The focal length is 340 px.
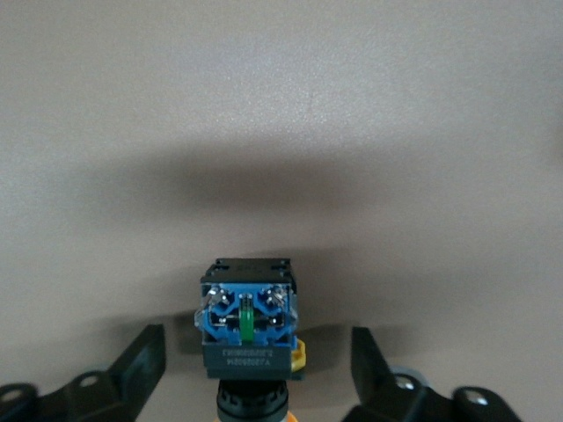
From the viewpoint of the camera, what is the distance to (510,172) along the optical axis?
0.454ft

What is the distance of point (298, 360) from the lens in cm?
12.9

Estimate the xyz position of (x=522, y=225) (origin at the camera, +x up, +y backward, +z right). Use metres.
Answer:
(-0.006, -0.142, 0.100)

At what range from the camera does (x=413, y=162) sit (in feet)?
0.453

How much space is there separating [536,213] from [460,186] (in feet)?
0.114

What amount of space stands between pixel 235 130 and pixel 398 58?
0.069m

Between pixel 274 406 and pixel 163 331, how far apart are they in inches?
2.26

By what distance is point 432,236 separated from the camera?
5.65 inches

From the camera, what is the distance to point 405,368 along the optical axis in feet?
0.507

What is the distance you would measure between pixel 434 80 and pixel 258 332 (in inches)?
4.61

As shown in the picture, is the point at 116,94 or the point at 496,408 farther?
the point at 116,94

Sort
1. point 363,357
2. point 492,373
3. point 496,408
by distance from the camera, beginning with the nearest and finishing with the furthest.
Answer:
point 496,408 < point 363,357 < point 492,373

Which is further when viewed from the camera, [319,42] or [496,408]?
[319,42]

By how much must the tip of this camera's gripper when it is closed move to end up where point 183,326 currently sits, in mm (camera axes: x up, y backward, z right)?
(8, 12, -34)

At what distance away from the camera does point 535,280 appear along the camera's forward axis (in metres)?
0.146

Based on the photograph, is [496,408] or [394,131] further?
[394,131]

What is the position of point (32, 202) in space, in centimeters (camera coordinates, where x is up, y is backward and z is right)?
(0.4, -14.3, -10.6)

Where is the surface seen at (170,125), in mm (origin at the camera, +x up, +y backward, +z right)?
(35, -136, -46)

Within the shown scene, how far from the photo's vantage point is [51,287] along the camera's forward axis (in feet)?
0.490

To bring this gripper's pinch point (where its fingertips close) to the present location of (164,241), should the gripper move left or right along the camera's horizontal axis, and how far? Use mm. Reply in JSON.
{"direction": "left", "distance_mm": 40}

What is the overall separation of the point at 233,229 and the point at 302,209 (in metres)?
0.030

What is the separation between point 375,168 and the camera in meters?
0.139

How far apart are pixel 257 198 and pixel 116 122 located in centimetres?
6.4

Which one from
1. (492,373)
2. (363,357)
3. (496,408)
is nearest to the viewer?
(496,408)

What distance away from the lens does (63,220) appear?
144 mm

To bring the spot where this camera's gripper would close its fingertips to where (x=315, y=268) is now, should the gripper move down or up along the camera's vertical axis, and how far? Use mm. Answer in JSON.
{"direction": "up", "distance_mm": 36}

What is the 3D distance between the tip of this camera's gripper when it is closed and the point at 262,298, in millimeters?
53
